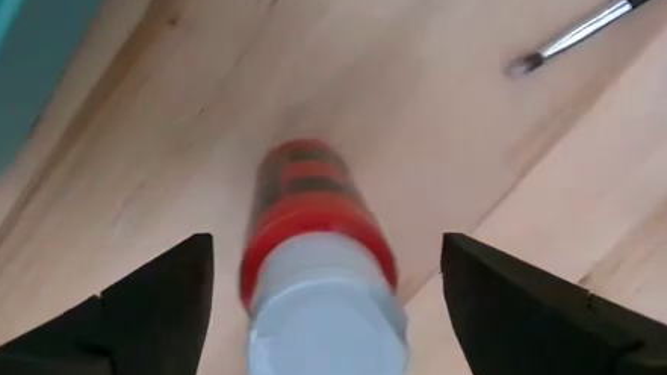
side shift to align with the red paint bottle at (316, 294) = Left 0.5 centimeters.
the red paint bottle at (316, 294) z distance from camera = 7.8 centimeters.
